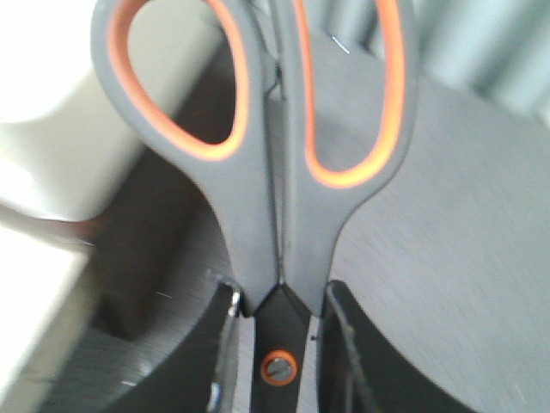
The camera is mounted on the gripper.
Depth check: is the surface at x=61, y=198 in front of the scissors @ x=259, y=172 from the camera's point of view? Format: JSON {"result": false}
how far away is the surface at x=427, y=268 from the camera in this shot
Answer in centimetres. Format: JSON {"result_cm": 47.0}
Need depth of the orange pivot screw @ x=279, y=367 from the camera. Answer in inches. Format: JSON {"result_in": 4.2}
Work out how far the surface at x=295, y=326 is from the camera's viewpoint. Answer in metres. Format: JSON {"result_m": 0.102}
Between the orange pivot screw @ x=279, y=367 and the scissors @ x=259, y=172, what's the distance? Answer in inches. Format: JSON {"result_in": 2.0}
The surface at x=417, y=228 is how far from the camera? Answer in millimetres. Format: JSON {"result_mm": 497}
